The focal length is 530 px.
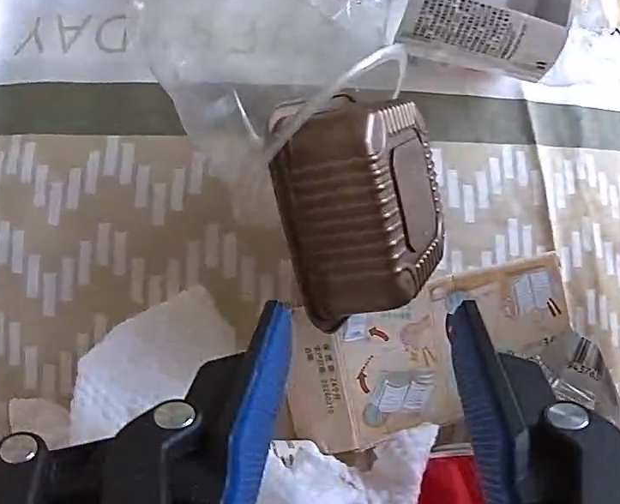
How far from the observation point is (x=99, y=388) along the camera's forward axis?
0.145 m

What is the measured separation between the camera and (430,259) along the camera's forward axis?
0.504 feet

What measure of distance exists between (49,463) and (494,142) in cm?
21.0

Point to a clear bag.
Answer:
(237, 37)

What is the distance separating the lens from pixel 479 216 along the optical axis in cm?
21.5

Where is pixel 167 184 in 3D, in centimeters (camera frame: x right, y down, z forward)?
(-5.5, -2.5, 19.6)

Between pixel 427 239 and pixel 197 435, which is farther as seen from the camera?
pixel 427 239

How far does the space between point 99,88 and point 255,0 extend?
0.077m

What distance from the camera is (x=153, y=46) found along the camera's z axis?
201 millimetres

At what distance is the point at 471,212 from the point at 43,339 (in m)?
0.180

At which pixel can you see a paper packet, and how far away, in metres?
[376,373], 0.186 metres

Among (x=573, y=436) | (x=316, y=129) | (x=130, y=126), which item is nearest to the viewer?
(x=573, y=436)

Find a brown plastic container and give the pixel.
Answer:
(366, 208)

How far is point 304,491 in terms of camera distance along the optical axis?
0.128 meters

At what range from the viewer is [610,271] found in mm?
223

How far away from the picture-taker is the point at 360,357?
18.6cm

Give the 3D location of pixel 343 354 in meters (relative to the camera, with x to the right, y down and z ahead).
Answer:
(0.011, 0.036, 0.184)

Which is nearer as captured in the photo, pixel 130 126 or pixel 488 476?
pixel 488 476

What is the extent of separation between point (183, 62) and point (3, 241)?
4.04 inches

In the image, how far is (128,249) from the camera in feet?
0.627
